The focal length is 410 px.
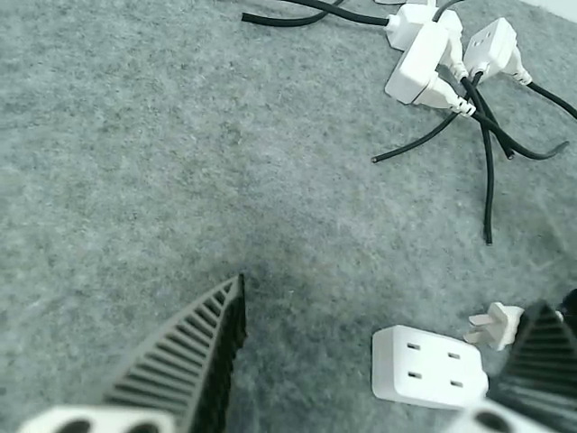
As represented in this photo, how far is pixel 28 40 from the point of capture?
200 millimetres

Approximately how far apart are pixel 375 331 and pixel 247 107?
13.9 centimetres

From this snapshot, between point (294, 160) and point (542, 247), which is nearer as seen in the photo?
point (294, 160)

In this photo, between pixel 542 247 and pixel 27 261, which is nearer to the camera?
pixel 27 261

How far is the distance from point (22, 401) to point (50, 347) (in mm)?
19

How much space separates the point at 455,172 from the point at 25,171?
9.55 inches

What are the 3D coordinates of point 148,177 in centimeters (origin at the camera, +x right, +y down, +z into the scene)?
(-6.4, -1.9, 18.9)

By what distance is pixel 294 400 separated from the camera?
0.551ft

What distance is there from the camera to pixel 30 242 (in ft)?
0.52

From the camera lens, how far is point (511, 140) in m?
0.28

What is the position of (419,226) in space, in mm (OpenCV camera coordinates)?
(77, 5, 236)

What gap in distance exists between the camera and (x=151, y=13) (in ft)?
0.78

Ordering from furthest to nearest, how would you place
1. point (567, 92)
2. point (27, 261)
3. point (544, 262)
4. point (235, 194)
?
point (567, 92), point (544, 262), point (235, 194), point (27, 261)

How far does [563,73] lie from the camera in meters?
0.40

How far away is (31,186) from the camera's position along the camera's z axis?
0.17 m

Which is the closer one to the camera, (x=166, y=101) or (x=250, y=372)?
(x=250, y=372)

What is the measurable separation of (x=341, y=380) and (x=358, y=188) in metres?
0.10

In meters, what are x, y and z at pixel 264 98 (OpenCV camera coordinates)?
(-0.013, -0.070, 0.239)

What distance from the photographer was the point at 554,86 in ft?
1.24

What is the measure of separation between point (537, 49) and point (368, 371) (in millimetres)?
381

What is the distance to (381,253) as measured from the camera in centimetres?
21.8

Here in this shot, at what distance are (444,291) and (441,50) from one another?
15.7cm

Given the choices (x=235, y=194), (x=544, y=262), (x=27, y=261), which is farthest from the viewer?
(x=544, y=262)
